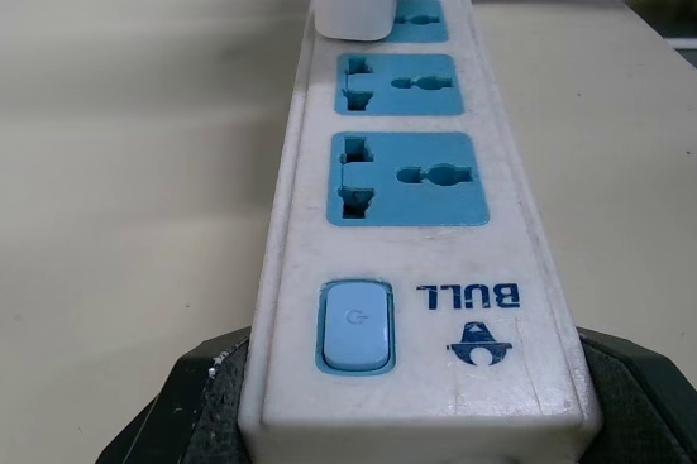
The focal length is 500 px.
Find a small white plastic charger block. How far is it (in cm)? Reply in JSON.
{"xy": [343, 19], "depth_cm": 14.4}
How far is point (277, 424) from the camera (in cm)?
7.4
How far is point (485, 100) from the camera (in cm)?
12.8
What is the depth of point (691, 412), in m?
0.064
